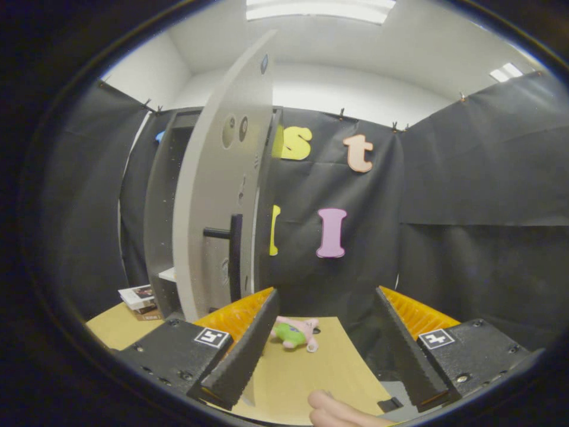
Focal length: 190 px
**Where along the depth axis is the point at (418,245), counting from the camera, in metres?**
Estimated at 0.86 m.

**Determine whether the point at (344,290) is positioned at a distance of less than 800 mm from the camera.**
no

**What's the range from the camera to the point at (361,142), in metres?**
1.10 m or so.

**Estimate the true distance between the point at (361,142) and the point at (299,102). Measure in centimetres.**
It's about 60 cm.

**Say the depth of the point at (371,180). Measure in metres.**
It's about 1.07 m away.

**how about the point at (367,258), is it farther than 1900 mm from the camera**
no

